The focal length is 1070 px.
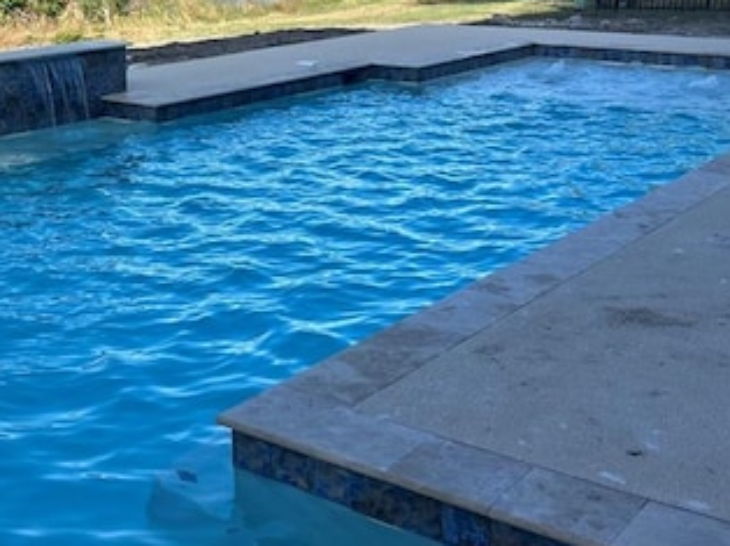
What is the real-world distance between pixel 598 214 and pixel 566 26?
32.4 ft

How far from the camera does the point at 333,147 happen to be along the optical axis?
30.3 ft

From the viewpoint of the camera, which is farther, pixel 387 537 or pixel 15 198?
pixel 15 198

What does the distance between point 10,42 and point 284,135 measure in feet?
22.6

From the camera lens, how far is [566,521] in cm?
305

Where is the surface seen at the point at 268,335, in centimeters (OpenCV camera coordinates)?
(-48, 31, 526)

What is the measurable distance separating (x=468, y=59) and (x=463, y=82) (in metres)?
0.63

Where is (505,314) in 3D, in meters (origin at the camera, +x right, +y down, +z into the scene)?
(0.58, 0.17, 4.63)

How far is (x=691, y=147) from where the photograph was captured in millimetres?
9088

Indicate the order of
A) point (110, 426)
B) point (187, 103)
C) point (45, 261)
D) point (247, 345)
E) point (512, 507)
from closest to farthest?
point (512, 507)
point (110, 426)
point (247, 345)
point (45, 261)
point (187, 103)

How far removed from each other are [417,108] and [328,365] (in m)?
7.11

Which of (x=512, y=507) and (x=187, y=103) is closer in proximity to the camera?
(x=512, y=507)

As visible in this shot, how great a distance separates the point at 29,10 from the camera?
56.4 ft

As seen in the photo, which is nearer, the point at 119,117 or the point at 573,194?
the point at 573,194

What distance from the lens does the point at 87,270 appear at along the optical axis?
20.3ft

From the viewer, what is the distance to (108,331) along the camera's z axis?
17.3 ft

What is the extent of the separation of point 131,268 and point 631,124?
5.53 meters

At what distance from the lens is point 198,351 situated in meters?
5.07

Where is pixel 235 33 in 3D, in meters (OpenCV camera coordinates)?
(-2.02, -3.76, 16.57)

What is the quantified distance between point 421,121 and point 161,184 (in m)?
3.07

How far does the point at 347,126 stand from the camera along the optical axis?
1007 cm

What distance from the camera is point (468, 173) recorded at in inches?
328

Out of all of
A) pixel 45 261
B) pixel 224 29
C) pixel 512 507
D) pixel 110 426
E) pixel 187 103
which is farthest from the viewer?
pixel 224 29
